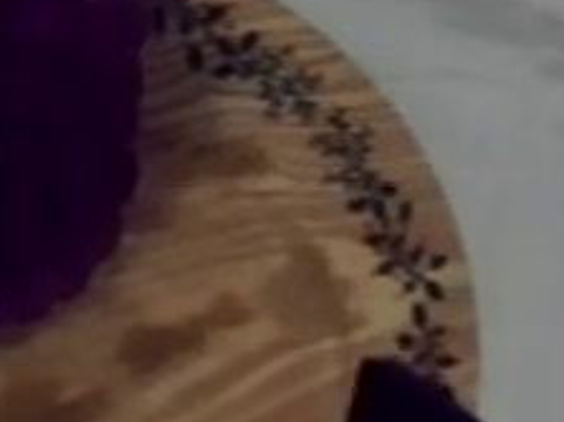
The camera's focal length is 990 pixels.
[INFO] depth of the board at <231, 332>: 30.5 centimetres
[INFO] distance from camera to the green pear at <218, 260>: can't see any green pear
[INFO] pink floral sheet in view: false
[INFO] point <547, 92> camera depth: 35.1 centimetres
